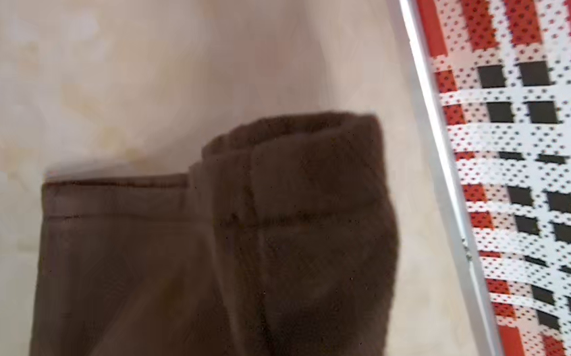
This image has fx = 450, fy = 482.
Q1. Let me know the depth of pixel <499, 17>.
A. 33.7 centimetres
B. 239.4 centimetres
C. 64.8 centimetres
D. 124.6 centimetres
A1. A

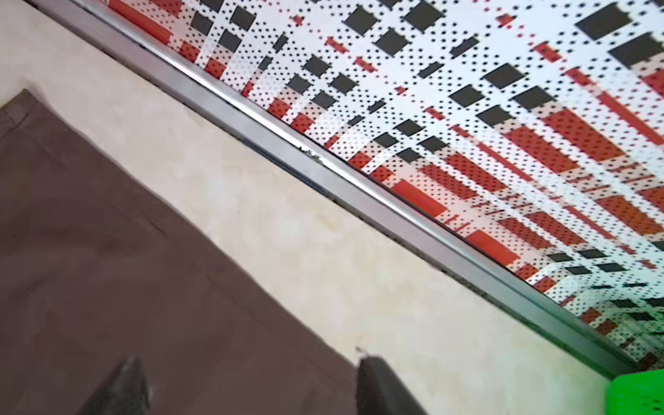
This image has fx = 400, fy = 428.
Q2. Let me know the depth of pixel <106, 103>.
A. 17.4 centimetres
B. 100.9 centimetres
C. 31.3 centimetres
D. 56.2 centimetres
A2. C

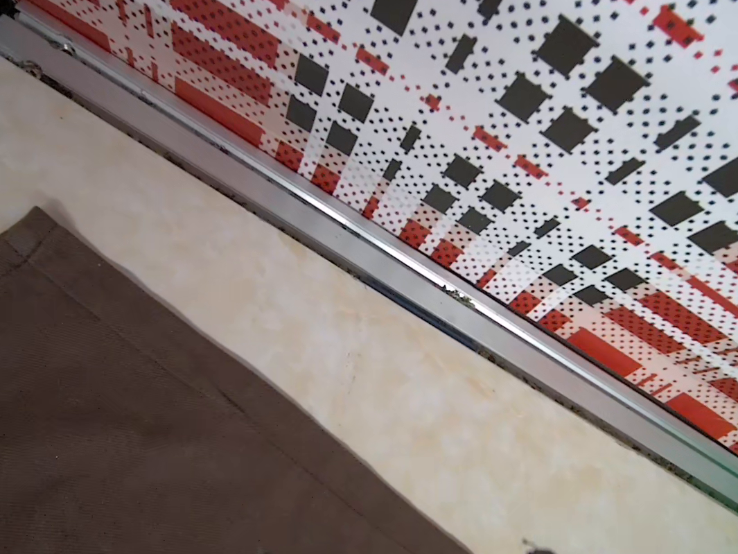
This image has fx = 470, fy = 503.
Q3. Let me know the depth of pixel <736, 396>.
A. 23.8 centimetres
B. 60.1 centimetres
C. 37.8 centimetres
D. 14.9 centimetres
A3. C

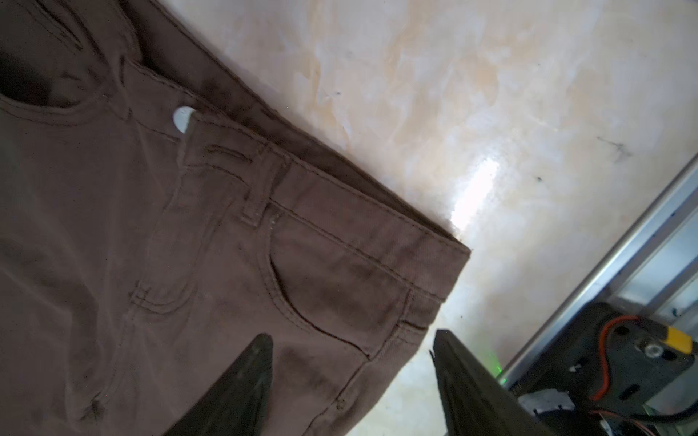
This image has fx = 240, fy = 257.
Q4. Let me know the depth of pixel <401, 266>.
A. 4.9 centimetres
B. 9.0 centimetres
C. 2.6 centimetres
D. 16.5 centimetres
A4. D

